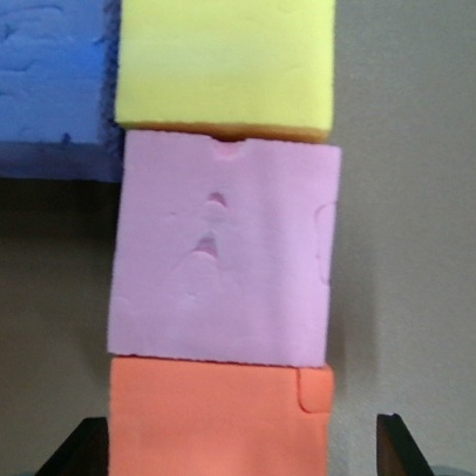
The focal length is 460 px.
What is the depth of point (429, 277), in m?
0.187
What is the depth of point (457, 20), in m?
0.190
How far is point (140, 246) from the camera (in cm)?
12.4
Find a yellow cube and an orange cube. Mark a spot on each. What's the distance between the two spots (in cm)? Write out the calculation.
Yellow cube: pixel (226, 49), depth ~ 12.3 cm
Orange cube: pixel (218, 448), depth ~ 12.2 cm
Offset across the image ~ 10.8 cm
Depth offset = 12.3 - 12.2 = 0.1 cm
Straight-line distance = sqrt(offset across the image**2 + depth offset**2) = sqrt(10.8**2 + 0.1**2) = 10.8 cm
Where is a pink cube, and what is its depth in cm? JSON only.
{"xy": [222, 253], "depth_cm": 12.4}
